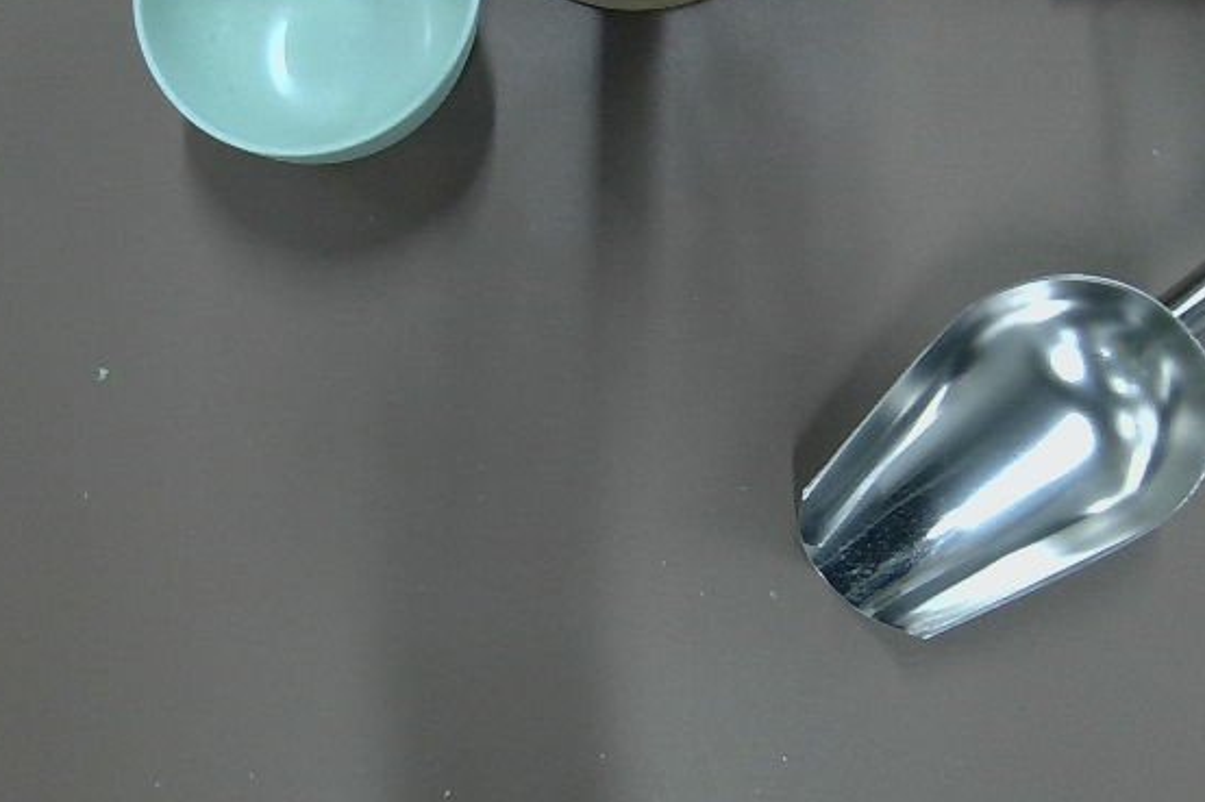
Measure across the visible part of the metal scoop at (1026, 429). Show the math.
Physical size ≈ 9.7 cm
Opposite edges: (968, 312), (1091, 559)
Size in the image = √((1091 − 968)² + (559 − 312)²) = 276 px
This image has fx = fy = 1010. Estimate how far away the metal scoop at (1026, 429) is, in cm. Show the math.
Depth = focal length × physical size / size in the image = 1010 × 9.7 / 276 = 35.5 cm
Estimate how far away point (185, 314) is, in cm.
43.0
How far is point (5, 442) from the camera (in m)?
0.44
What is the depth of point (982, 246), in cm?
39.0
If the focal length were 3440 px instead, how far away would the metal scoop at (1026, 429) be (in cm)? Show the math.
Depth = focal length × physical size / size in the image = 3440 × 9.7 / 276 = 120.9 cm
